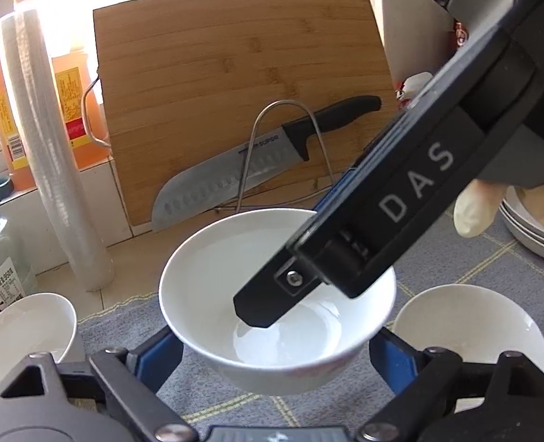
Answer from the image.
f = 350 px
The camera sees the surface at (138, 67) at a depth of 32 centimeters.
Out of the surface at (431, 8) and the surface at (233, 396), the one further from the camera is the surface at (431, 8).
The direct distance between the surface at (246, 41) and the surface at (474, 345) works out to 37 centimeters.
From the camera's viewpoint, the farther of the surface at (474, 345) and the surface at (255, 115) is the surface at (255, 115).
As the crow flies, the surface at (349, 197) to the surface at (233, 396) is 20 centimeters.
